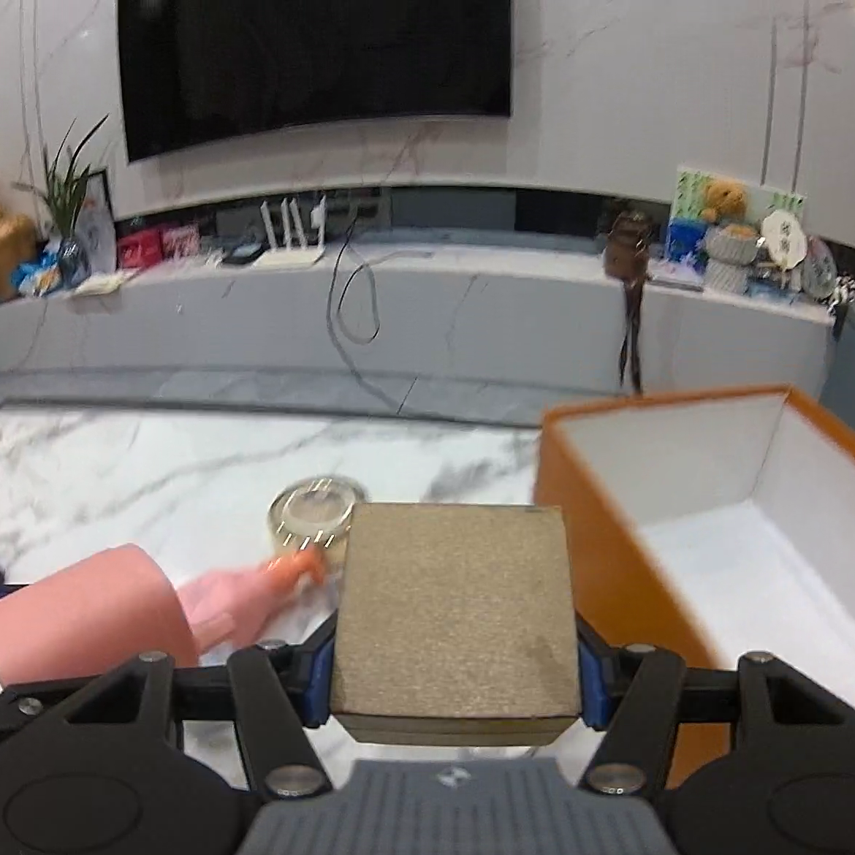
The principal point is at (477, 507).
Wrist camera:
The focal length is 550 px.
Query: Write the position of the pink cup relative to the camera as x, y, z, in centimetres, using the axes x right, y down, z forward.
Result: (-10.6, 3.5, 12.7)
